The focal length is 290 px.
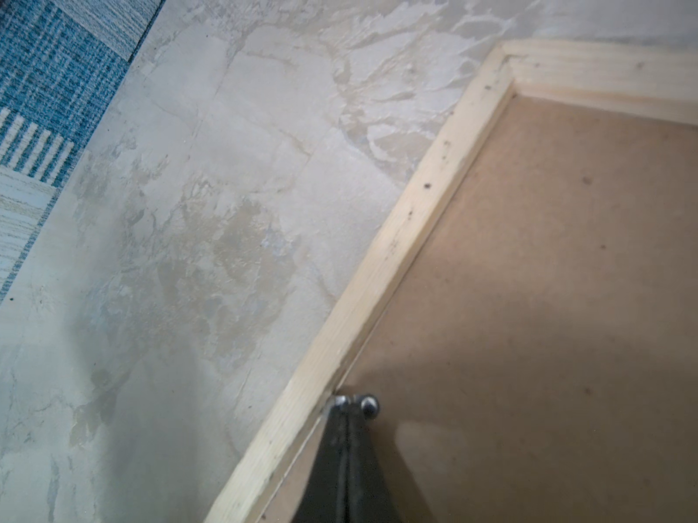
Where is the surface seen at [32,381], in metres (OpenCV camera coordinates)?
(-0.292, 0.104, 0.267)

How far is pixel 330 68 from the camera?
176 millimetres

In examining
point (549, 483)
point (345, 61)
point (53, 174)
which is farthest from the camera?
point (53, 174)

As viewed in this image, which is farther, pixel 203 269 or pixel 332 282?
pixel 203 269

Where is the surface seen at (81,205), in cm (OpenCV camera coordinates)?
(-30.7, -6.1, 33.1)

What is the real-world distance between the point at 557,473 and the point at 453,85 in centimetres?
13.5

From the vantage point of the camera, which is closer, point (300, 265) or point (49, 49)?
point (300, 265)

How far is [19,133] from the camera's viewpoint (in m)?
0.39

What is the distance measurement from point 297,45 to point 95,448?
285 mm

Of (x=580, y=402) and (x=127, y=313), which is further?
(x=127, y=313)

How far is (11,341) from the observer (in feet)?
1.06

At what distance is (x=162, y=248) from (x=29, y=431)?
0.19m

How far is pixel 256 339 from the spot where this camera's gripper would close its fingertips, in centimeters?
7.0

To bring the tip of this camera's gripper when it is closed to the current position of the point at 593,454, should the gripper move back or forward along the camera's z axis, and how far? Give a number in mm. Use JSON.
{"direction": "back", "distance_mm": 21}

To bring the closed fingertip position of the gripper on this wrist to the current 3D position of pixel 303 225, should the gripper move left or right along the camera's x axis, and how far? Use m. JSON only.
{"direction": "left", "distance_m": 0.021}

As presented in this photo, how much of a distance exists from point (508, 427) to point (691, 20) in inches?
5.19

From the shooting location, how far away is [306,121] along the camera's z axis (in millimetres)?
174

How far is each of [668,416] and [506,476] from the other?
39mm

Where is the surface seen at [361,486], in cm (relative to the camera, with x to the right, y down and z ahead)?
(0.3, 4.5, 6.4)

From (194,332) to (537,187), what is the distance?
18.1 centimetres

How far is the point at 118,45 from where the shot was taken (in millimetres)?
434

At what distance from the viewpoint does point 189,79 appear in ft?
0.91

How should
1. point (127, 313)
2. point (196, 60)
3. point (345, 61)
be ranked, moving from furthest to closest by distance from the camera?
1. point (196, 60)
2. point (127, 313)
3. point (345, 61)

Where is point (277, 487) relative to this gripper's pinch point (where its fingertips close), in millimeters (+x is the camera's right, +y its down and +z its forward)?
(-25, 31, 17)

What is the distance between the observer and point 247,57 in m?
0.23

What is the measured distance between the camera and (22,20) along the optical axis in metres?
0.36

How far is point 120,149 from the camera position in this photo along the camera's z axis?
317mm
